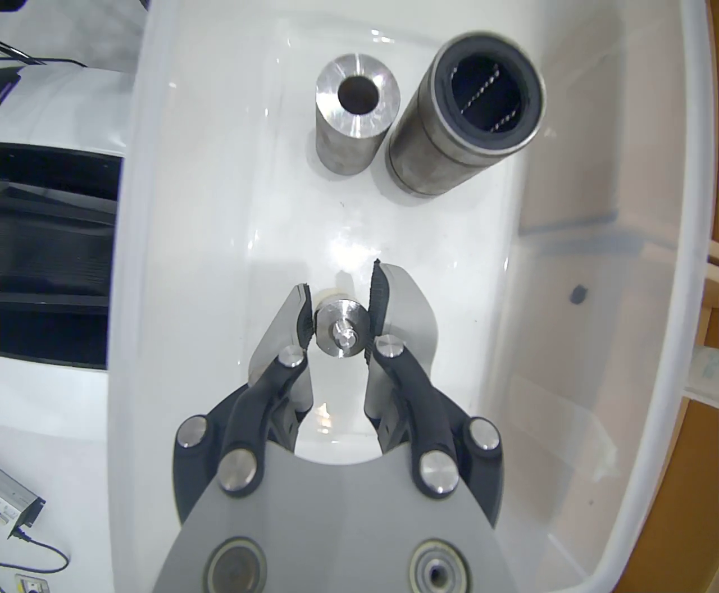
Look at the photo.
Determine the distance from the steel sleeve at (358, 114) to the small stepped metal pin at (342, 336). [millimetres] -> 106 mm
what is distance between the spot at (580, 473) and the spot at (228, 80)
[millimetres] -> 281 mm
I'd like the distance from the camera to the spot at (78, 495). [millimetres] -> 408 mm
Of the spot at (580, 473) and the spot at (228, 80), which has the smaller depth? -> the spot at (580, 473)
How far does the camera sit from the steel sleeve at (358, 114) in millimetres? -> 129 mm
